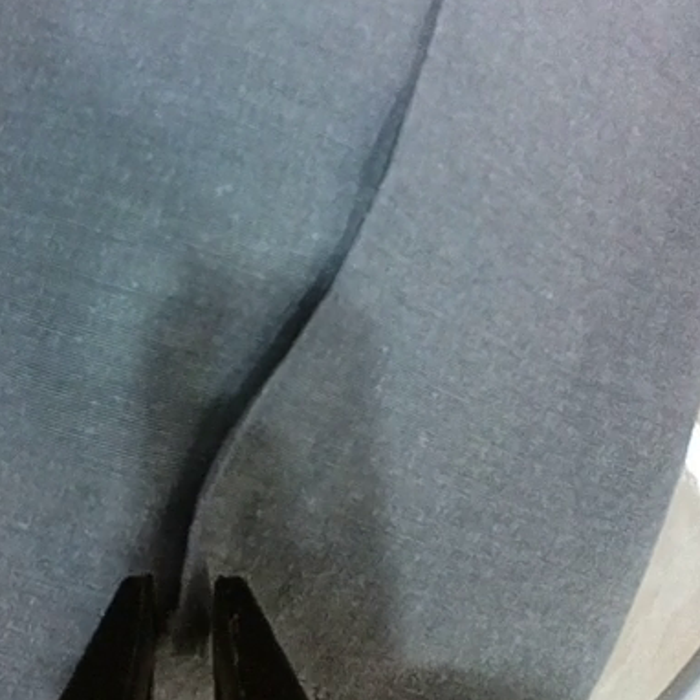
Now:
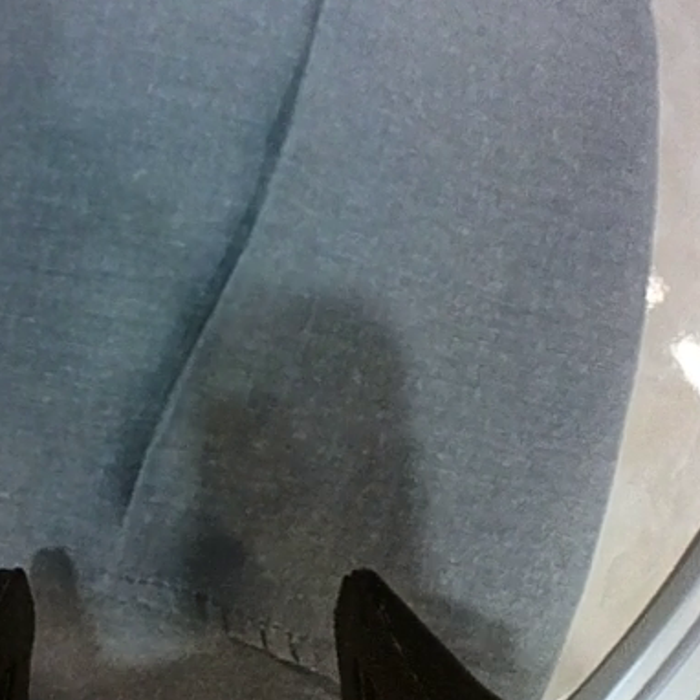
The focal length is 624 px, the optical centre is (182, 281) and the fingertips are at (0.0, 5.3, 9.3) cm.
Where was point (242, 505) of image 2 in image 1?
[285, 561]
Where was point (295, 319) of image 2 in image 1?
[370, 374]
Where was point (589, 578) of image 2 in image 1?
[612, 658]
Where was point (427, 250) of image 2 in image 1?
[511, 312]
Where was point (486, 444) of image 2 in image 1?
[541, 520]
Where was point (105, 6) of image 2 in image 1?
out of view
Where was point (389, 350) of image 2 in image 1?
[459, 415]
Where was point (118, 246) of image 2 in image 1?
[190, 268]
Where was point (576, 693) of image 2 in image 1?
out of view
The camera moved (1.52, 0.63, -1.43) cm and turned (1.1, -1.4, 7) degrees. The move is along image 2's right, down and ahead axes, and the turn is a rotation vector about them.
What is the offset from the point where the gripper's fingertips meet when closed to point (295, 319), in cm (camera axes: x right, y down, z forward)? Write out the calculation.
Same point in image 1: (370, 374)
Lens distortion: small
Corrected for the turn = (370, 374) rotated by (-1.1, 1.4, -7) degrees = (398, 362)
Disparity in x = 398 - 295 = 103 px
Pixels from centre = 398 - 182 = 216 px
Depth = (focal length * move right - pixels from centre * move ahead) / disparity = (624 * 1.52 - 216 * (-1.43)) / 103 = (948.48 - (-308.88)) / 103 = 1257.36 / 103 = 12.2 cm
Right of the camera = (x - centre x) * depth / focal length = (295 - 182) * 12.2 / 624 = 2.2 cm
Down from the camera = (y - centre y) * depth / focal length = (319 - 281) * 12.2 / 624 = 0.7 cm
From the fingertips = (right, down, depth) - fingertips = (2.2, 0.7, 12.2) - (0.0, 5.3, 9.3) = (2.2, -4.6, 2.9) cm
Would the fingertips close on that exact spot? no
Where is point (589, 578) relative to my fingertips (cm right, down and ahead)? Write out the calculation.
Same point in image 1: (612, 658)
Lens distortion: too large to triangulate
Depth: about 11.4 cm
Right of the camera: about 9.6 cm
Down from the camera: about 7.0 cm
From the fingertips = (right, down, depth) - fingertips = (9.6, 7.0, 11.4) - (0.0, 5.3, 9.3) = (9.6, 1.7, 2.1) cm
Would the fingertips close on that exact spot? no
